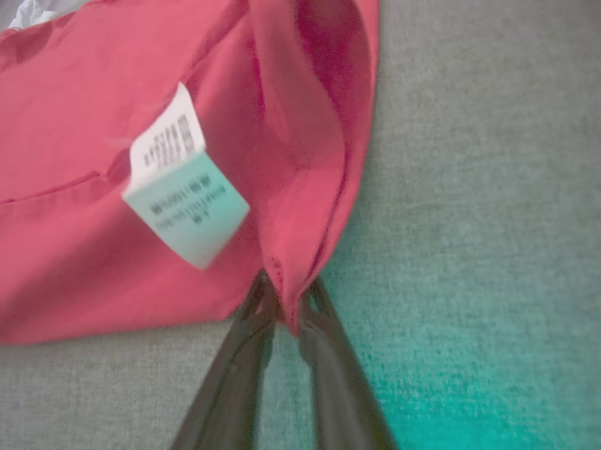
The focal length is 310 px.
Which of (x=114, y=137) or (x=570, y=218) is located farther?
(x=114, y=137)

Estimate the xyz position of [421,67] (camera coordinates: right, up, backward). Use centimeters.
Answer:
(4.6, 6.0, -12.5)

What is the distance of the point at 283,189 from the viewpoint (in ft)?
0.340

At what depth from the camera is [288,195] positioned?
10.2 centimetres

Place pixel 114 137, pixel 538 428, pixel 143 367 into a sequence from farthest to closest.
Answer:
pixel 114 137
pixel 143 367
pixel 538 428

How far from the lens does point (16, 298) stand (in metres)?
0.111

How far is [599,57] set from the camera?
0.111 m

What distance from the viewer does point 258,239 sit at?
10.2 centimetres

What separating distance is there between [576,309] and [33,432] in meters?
0.191

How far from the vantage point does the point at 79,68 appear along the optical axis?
18.3cm

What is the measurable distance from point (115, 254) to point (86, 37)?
17.4 cm

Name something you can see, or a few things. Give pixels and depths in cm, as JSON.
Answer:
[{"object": "garment", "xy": [38, 219], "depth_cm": 13.2}, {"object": "label", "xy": [182, 194], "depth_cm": 8.2}]

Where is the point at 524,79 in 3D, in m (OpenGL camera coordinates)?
(0.078, 0.051, -0.113)

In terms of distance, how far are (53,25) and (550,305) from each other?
1.082ft

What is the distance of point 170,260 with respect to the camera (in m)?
0.108

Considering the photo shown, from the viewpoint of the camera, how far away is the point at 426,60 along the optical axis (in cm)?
12.5

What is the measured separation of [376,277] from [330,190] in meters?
0.031

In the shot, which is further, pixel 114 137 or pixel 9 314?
pixel 114 137
